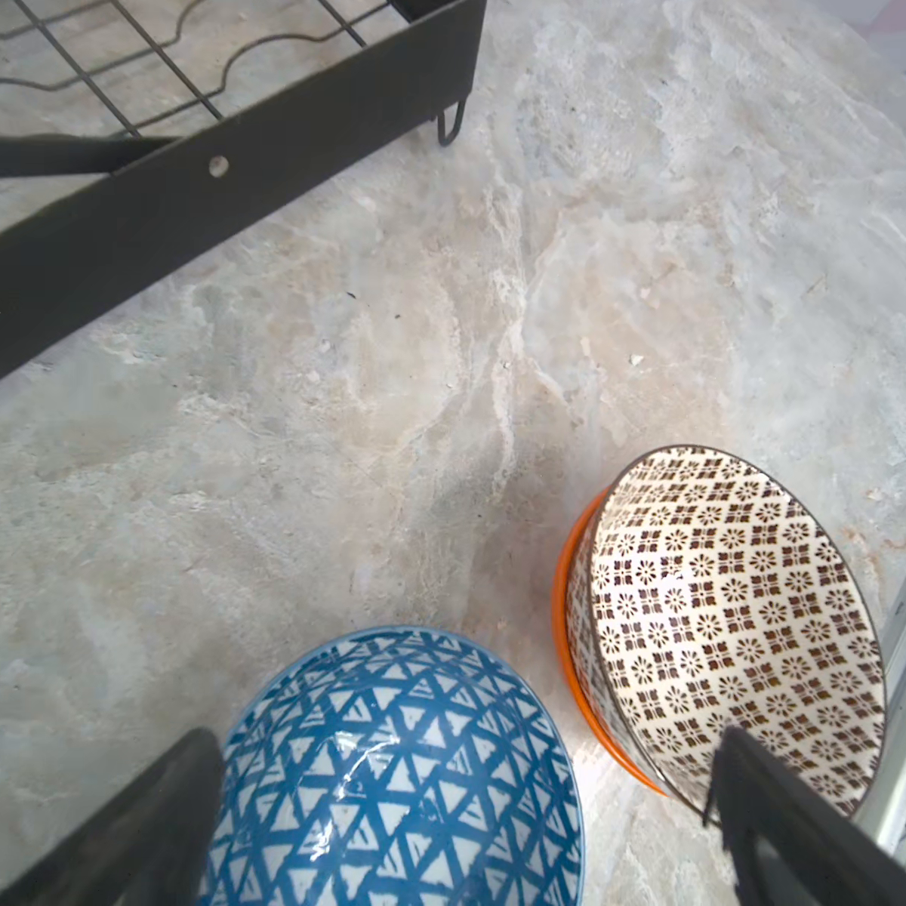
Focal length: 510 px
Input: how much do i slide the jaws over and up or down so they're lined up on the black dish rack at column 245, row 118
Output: Approximately 3.1 inches to the left and 4.3 inches up.
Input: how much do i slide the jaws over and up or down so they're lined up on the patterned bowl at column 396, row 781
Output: Approximately 1.0 inches to the left and 4.0 inches down.
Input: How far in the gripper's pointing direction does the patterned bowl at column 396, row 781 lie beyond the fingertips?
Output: That'd be 2.5 inches.
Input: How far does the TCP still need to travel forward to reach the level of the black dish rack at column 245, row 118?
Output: Around 6.4 inches to go.
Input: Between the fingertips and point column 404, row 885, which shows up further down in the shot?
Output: Point column 404, row 885 is further down in the shot.
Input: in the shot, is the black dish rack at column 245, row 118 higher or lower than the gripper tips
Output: The black dish rack at column 245, row 118 is higher in the shot.
